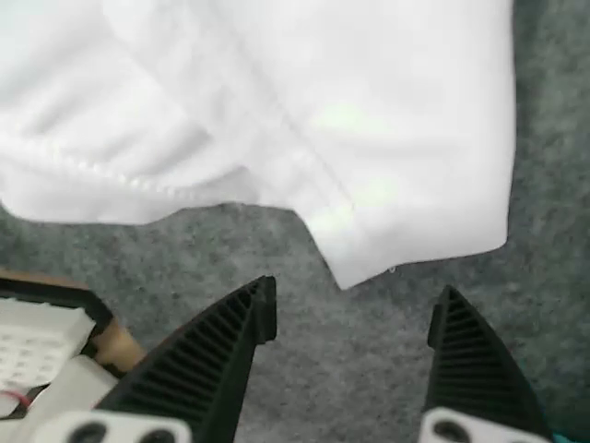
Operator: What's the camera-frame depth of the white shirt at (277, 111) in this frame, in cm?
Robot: Close to 12.3 centimetres.
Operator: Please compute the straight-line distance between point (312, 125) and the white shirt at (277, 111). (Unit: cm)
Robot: Straight line: 1.1 centimetres.
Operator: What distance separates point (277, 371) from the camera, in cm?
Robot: The depth is 18.2 centimetres.
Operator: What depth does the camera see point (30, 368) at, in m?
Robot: Somewhere near 0.175 metres.
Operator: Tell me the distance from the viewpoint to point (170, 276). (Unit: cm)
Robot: Maybe 16.2 centimetres.
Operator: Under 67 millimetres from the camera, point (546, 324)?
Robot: No
